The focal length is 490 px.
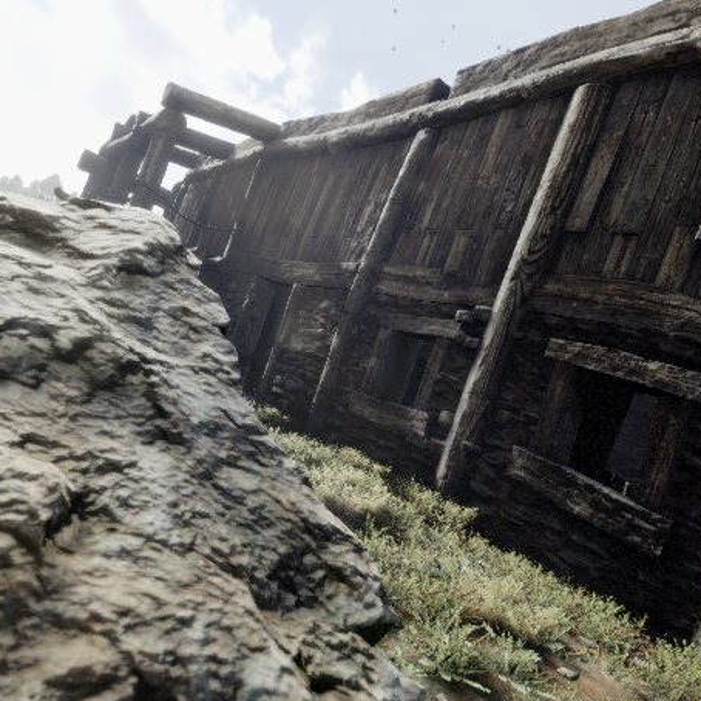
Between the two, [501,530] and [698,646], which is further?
[501,530]

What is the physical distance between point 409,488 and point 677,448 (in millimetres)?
2214

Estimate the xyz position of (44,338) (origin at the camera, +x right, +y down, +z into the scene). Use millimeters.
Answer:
(-695, -25, 1082)

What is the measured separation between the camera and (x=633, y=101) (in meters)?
5.40

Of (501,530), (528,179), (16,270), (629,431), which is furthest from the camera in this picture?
(629,431)

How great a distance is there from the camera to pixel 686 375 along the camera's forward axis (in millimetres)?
4100

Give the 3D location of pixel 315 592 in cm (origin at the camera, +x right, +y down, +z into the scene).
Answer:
(-7, 48, 93)

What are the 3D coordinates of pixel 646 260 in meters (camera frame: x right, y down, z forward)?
(2.62, -0.77, 4.73)

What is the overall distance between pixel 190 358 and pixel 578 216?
4951 millimetres

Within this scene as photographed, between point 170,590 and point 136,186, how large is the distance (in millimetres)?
10368

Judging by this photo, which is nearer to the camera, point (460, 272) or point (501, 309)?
point (501, 309)

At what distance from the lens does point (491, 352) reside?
5.39 meters

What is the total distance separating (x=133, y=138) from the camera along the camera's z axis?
11016 mm

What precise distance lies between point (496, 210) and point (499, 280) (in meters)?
0.91

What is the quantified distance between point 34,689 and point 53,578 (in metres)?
0.15

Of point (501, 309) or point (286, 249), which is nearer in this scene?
point (501, 309)

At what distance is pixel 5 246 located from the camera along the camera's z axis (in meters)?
1.47

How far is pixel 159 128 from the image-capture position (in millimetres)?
9787

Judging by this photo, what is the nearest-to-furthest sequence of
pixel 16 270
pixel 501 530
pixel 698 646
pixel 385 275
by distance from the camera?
1. pixel 16 270
2. pixel 698 646
3. pixel 501 530
4. pixel 385 275

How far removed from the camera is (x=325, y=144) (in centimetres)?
945

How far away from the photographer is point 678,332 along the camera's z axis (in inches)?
169

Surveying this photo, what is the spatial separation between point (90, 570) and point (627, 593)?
4416 mm

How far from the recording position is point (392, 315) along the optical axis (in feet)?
21.8
